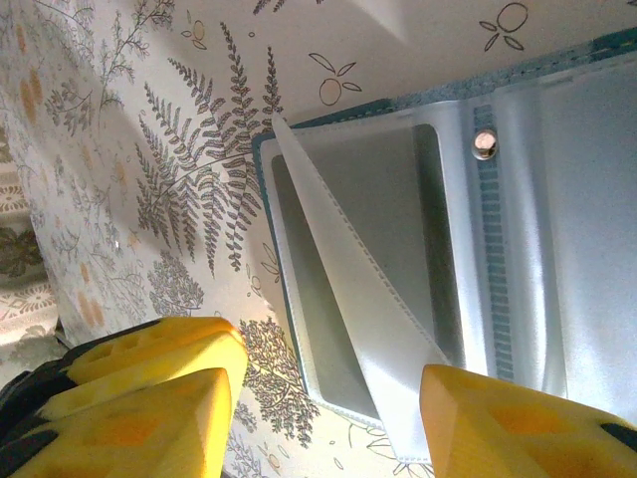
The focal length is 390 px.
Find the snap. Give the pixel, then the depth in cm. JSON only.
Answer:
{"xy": [485, 142], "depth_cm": 8.2}

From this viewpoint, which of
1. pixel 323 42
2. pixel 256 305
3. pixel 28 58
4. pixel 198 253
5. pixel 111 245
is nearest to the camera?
pixel 323 42

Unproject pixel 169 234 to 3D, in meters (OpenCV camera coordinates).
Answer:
(-0.085, -0.002, 0.217)

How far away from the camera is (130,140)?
221 millimetres

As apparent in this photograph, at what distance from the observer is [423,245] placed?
96mm

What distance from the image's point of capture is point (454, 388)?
7.6 centimetres

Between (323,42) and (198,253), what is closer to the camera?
(323,42)

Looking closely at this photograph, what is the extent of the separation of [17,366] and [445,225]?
0.649 m

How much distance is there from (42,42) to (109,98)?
11.8 centimetres

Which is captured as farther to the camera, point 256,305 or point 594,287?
point 256,305

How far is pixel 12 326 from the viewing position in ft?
1.711

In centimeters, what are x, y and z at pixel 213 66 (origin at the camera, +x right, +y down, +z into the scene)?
(-4.3, -6.8, 15.2)

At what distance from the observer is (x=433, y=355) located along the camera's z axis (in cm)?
9.4

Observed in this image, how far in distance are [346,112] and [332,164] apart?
0.054 feet

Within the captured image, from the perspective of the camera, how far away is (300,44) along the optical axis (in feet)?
0.394

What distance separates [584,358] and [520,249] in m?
0.025

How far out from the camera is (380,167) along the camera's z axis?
0.098 metres

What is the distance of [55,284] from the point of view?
466mm
